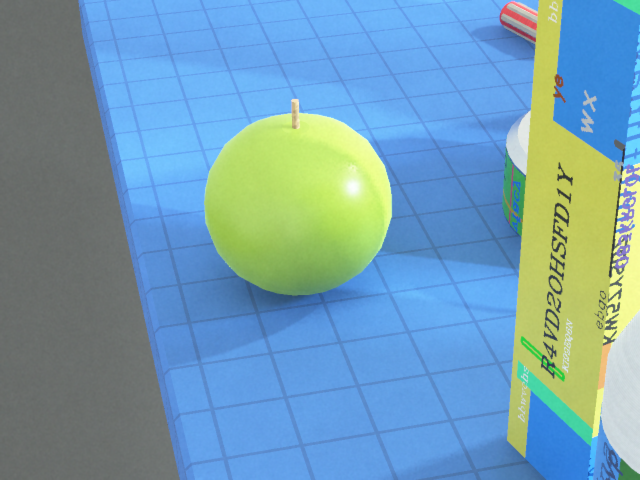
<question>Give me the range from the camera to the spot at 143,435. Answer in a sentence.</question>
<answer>It's roughly 170.8 cm from the lens.</answer>
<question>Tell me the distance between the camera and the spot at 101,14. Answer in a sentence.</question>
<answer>That's 70.6 cm.</answer>
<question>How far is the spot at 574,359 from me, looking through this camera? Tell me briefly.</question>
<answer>Somewhere near 38.2 cm.</answer>
